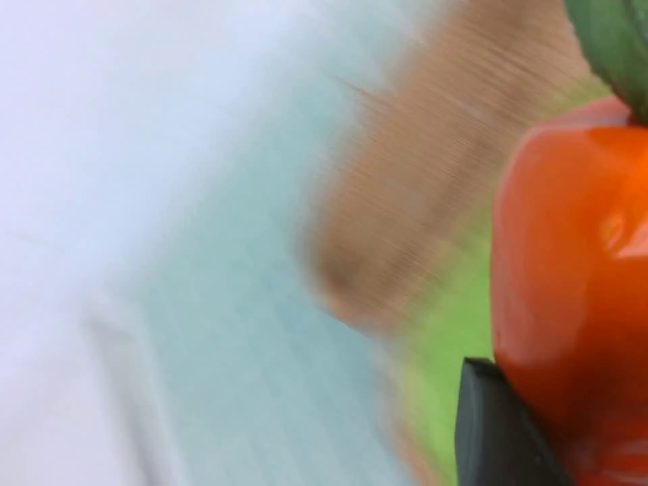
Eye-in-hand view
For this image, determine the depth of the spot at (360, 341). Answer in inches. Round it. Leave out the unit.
21
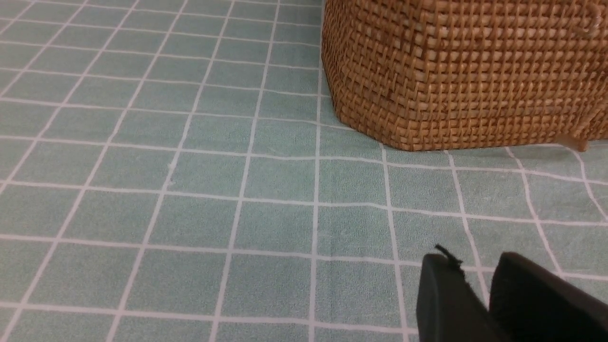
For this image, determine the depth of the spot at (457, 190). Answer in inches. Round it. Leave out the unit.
11
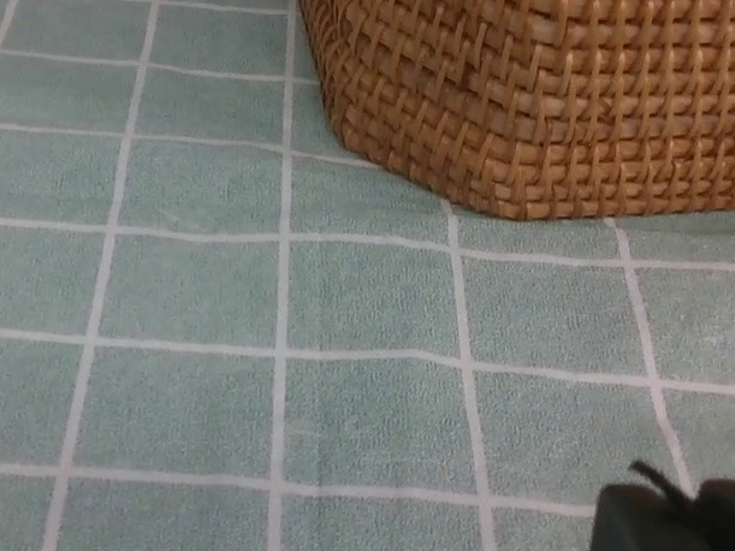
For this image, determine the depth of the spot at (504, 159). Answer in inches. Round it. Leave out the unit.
12
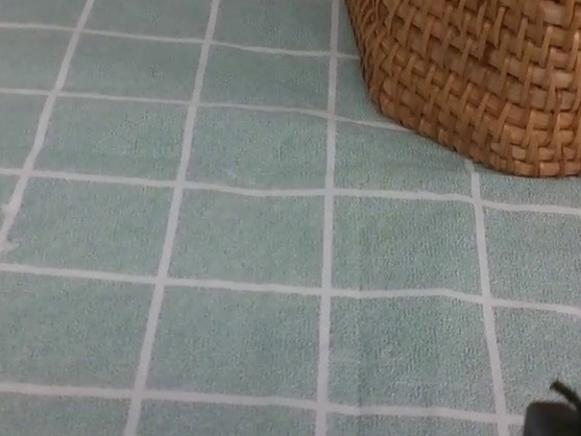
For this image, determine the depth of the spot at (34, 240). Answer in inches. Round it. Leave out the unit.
11
